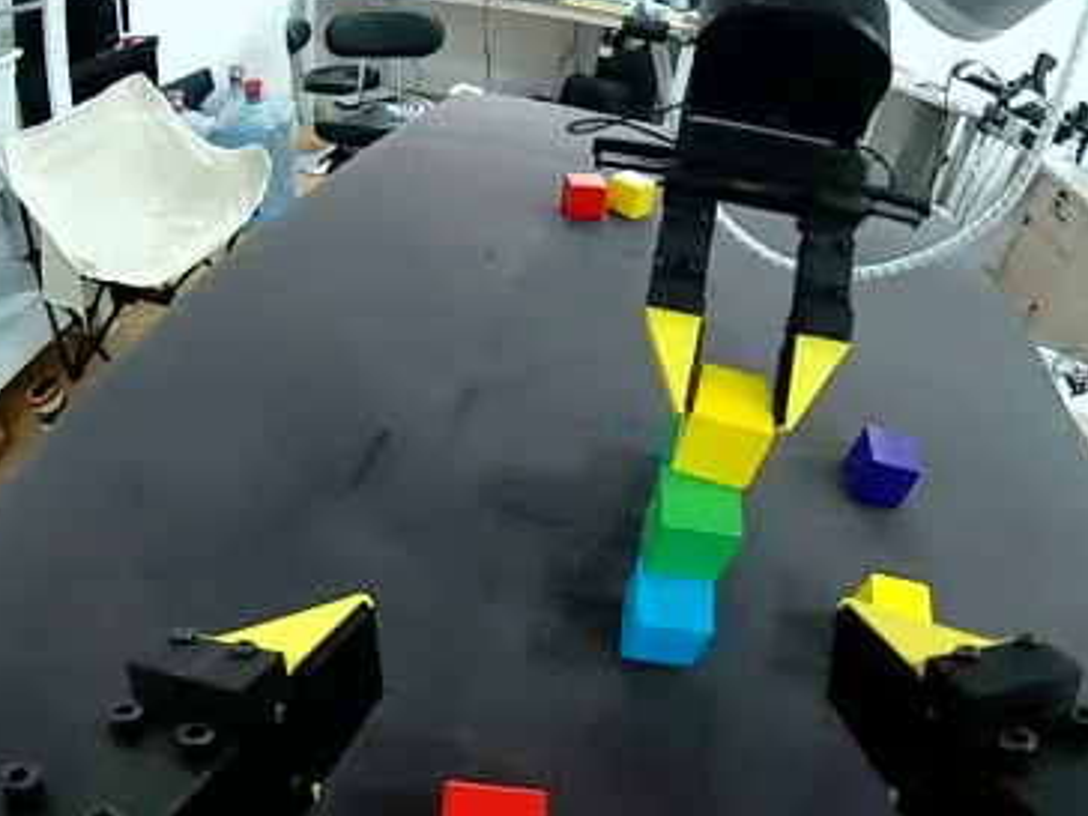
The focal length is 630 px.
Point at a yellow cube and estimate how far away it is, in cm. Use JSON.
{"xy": [724, 446], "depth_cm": 22.0}
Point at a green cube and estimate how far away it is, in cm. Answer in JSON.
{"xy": [697, 527], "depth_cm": 21.5}
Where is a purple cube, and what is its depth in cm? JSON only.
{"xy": [883, 461], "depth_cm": 30.5}
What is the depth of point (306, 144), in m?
2.29
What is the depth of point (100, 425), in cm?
25.8
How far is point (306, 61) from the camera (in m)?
2.47
